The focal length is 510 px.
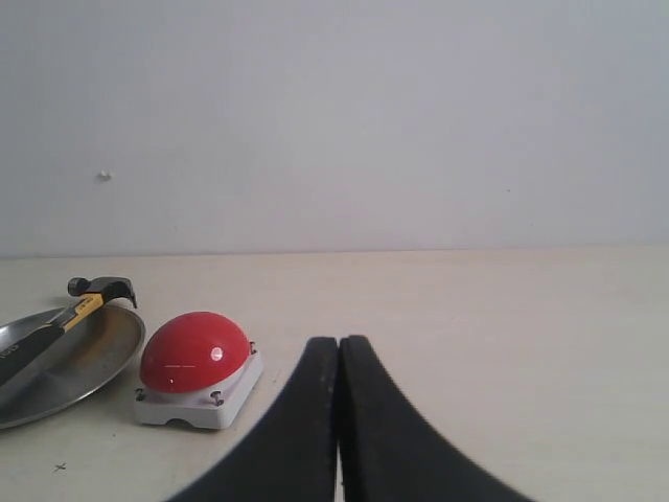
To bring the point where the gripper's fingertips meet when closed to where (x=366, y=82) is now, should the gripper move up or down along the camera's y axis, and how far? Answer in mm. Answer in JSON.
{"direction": "up", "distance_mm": 221}

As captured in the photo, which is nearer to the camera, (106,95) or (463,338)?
(463,338)

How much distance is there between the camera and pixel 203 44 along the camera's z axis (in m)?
0.643

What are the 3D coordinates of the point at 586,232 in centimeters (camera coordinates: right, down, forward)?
(34.7, 0.1, 70.8)

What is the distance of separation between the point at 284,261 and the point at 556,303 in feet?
1.149

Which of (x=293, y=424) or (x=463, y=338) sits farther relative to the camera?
(x=463, y=338)

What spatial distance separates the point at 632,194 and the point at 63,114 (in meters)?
0.761

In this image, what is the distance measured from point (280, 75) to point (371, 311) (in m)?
0.314

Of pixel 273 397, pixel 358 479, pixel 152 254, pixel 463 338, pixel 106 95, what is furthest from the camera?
pixel 152 254

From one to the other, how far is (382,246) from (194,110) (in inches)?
12.45

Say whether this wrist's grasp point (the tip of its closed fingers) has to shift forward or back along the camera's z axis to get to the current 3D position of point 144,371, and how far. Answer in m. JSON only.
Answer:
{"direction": "forward", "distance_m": 0.300}

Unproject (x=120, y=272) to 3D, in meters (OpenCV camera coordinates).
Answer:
(-0.299, 0.057, 0.730)

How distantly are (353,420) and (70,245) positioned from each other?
804 mm

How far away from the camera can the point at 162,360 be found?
41.4 cm

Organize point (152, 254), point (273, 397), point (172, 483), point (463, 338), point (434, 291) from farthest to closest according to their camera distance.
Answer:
point (152, 254) > point (434, 291) > point (463, 338) > point (273, 397) > point (172, 483)

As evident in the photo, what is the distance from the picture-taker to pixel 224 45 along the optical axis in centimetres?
64.1

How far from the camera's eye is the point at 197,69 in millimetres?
656

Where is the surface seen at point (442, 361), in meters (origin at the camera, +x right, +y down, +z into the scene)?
(0.104, 0.122, 0.488)

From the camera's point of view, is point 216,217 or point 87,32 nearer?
point 87,32

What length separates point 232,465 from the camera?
0.226 feet

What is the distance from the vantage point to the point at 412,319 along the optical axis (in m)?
0.560

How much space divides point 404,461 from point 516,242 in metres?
0.698

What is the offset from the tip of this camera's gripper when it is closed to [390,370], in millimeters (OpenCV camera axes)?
(52, 96, 360)

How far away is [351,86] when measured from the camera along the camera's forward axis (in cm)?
65.0

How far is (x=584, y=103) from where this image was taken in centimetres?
63.8

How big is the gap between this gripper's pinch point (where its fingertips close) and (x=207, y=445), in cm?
33.4

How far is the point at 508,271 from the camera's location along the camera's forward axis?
64.9 cm
